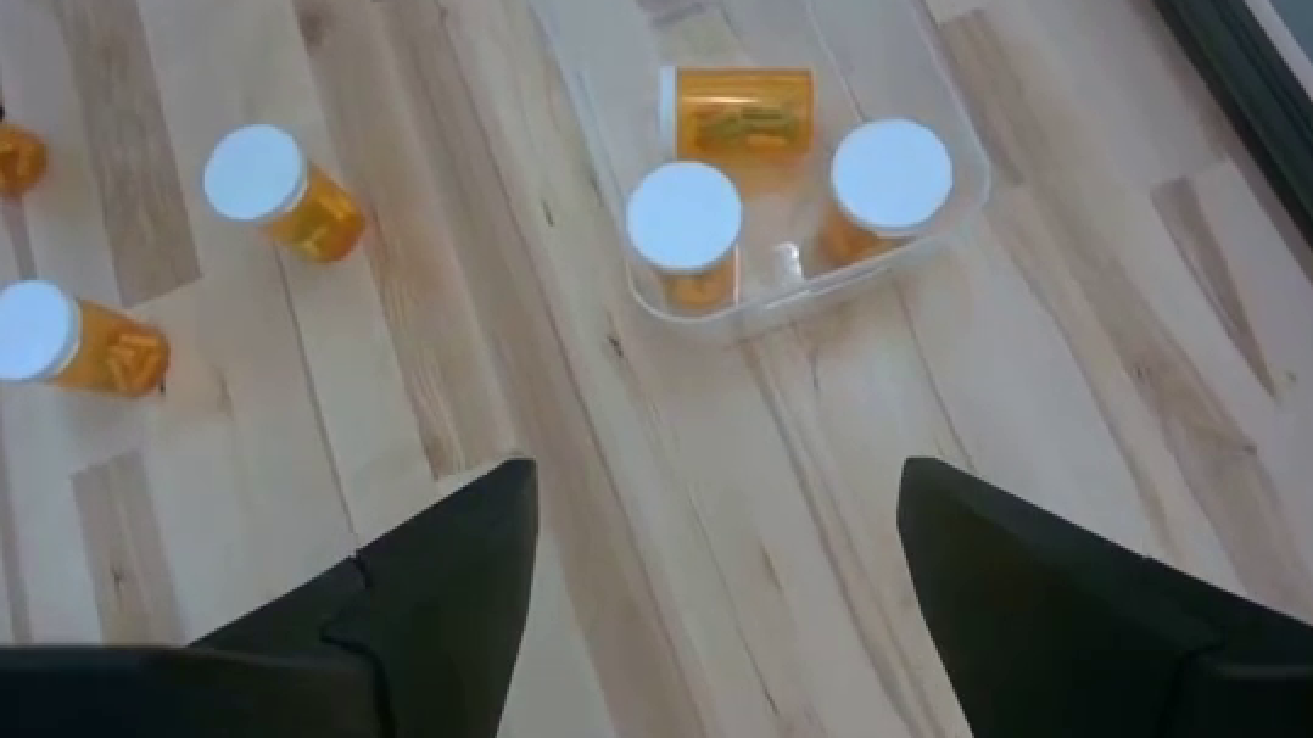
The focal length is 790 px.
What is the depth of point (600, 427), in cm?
36.5
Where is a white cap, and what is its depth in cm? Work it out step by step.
Position in the image: (890, 161)
Edge pixels: (831, 179), (951, 179)
Span in the image = 951 − 831 = 120 px
Actual span ≈ 4.4 cm
Depth = focal length × actual span / span in the image = 790 × 4.4 / 120 = 29.0 cm
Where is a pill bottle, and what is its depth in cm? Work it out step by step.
Position in the image: (271, 191)
Edge pixels: (212, 152), (363, 227)
Span in the image = √((363 − 212)² + (227 − 152)²) = 169 px
Actual span ≈ 7.4 cm
Depth = focal length × actual span / span in the image = 790 × 7.4 / 169 = 34.6 cm
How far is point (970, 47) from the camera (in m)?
0.38
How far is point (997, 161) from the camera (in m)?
0.37
